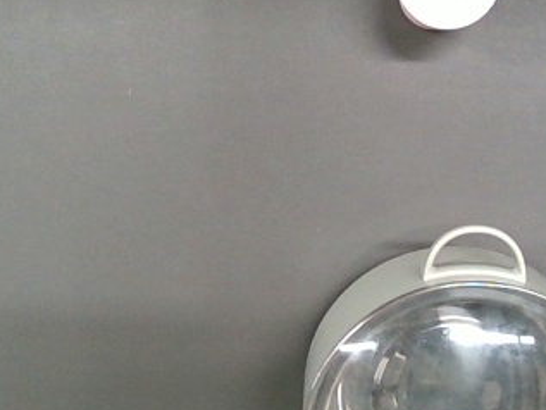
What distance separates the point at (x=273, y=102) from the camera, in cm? Around 57.2 cm.
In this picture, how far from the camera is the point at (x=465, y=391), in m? Somewhere near 0.562 m.
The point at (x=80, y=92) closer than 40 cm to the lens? No.
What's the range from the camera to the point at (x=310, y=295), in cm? The point at (x=310, y=295) sits about 58.8 cm away.
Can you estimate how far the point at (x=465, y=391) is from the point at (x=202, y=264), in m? About 0.254 m, straight-line.
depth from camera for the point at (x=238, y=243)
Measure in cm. Roughly 58.8 cm from the viewpoint.
